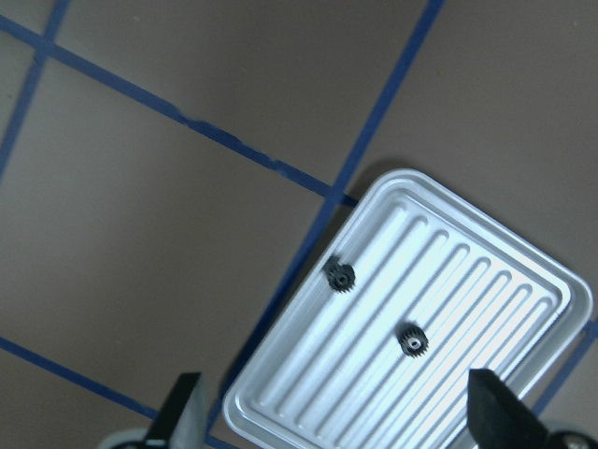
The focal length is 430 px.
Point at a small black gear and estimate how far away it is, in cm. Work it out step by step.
Pixel: (339, 275)
Edge pixels: (324, 265), (353, 285)
Size in pixels = sqrt((353 - 324)^2 + (285 - 265)^2) = 35 px
True size ≈ 2.8 cm
Distance = focal length * true size / size in pixels = 430 * 2.8 / 35 = 34.4 cm
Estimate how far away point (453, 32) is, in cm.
30.6
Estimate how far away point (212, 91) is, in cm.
31.9
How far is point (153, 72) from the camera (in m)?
0.318
